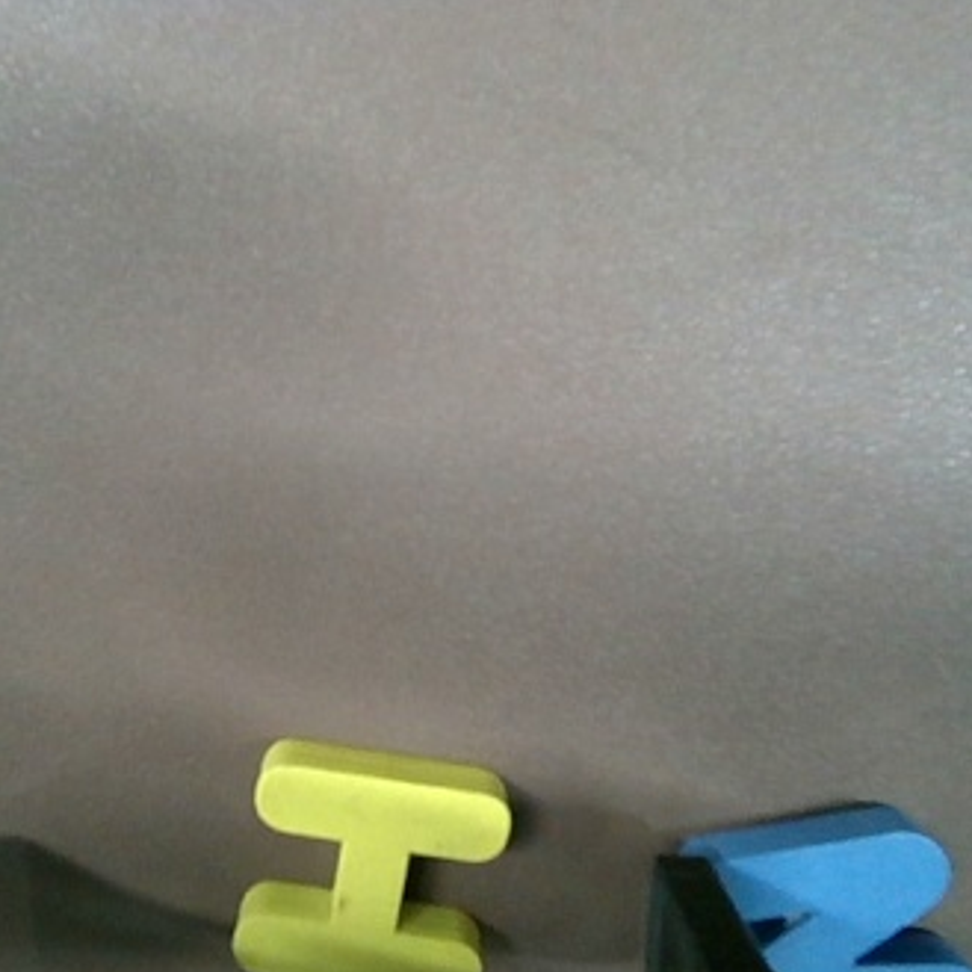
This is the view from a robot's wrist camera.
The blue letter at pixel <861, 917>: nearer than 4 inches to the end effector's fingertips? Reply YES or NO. YES
